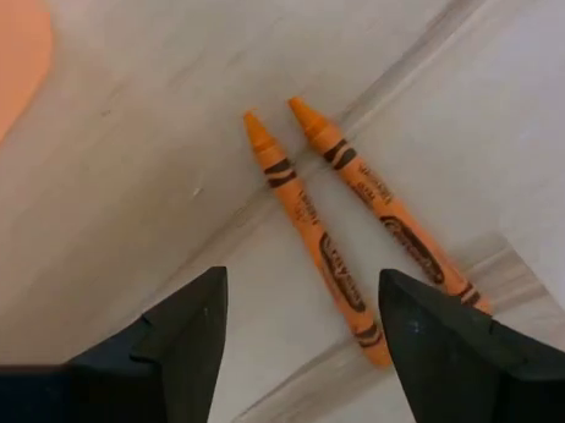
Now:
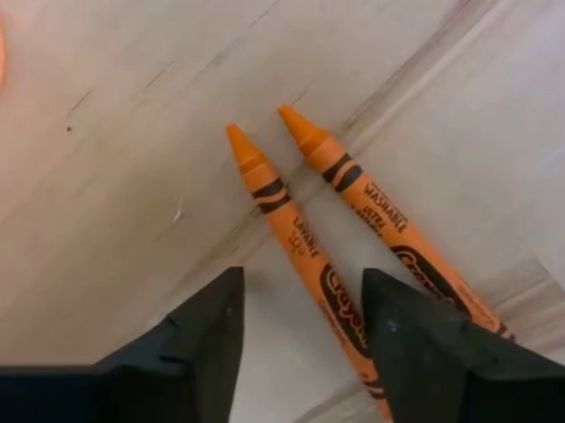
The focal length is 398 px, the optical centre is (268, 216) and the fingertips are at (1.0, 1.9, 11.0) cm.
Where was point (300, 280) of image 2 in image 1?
[302, 244]
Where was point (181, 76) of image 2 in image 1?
[205, 71]
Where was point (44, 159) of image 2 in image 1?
[81, 140]
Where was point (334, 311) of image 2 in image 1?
[330, 272]
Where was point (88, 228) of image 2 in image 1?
[116, 201]
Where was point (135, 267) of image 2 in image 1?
[157, 236]
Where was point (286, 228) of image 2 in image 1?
[292, 199]
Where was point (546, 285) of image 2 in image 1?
[505, 252]
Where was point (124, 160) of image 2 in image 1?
[152, 142]
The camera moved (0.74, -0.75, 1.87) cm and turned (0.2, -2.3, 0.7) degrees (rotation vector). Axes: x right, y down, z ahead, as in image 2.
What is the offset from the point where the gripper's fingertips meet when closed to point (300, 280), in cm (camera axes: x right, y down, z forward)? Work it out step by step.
Match in image 1: (302, 244)
Lens distortion: small
Corrected for the turn = (302, 244) rotated by (-0.2, 2.3, -0.7) degrees = (319, 245)
Disparity in y = 245 − 280 = -35 px
Pixels from centre = 245 − 216 = 29 px
Depth = (focal length × move down − pixels from centre × move ahead) ÷ disparity = (398 × (-0.75) − 29 × 1.87) ÷ (-35) = (-298.5 − 54.23) ÷ (-35) = -352.73 ÷ (-35) = 10.1 cm
Right of the camera = (x − centre x) × depth ÷ focal length = (300 − 268) × 10.1 ÷ 398 = 0.8 cm
Down from the camera = (y − centre y) × depth ÷ focal length = (280 − 216) × 10.1 ÷ 398 = 1.6 cm
Offset = (right, down, depth) − fingertips = (0.8, 1.6, 10.1) − (1.0, 1.9, 11.0) = (-0.2, -0.3, -0.9) cm
Between the fingers? yes
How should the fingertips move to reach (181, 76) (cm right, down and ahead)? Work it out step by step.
Match in image 1: (205, 71)
Lens distortion: small
Corrected for the turn = (205, 71) rotated by (-0.2, 2.3, -0.7) degrees = (220, 74)
Disparity in x = 220 − 181 = 39 px
Pixels from centre = 220 − 268 = -48 px
Depth = (focal length × move right − pixels from centre × move ahead) ÷ disparity = (398 × 0.74 − (-48) × 1.87) ÷ 39 = (294.52 − (-89.76)) ÷ 39 = 384.28 ÷ 39 = 9.9 cm
Right of the camera = (x − centre x) × depth ÷ focal length = (181 − 268) × 9.9 ÷ 398 = -2.2 cm
Down from the camera = (y − centre y) × depth ÷ focal length = (76 − 216) × 9.9 ÷ 398 = -3.5 cm
Offset = (right, down, depth) − fingertips = (-2.2, -3.5, 9.9) − (1.0, 1.9, 11.0) = (-3.2, -5.4, -1.1) cm
Between the fingers? no
